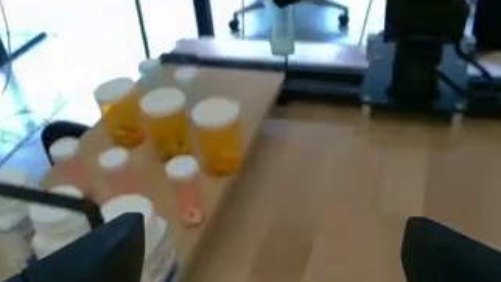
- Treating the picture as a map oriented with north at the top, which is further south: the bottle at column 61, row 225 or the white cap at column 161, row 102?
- The bottle.
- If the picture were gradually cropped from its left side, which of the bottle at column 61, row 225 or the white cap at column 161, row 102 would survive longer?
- The white cap.
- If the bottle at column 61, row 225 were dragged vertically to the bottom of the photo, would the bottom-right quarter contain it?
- No.
